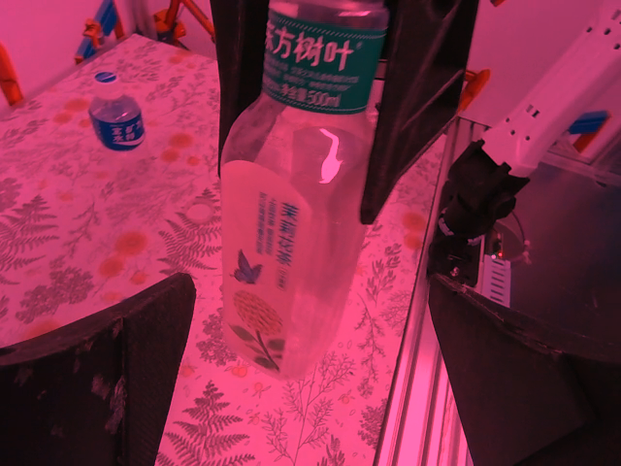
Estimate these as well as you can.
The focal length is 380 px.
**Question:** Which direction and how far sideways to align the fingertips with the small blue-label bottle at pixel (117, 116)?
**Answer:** Left 0.24 meters

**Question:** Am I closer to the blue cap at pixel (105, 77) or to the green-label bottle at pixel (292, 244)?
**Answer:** The green-label bottle

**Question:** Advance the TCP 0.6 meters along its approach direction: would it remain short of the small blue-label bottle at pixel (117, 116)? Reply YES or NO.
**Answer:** NO

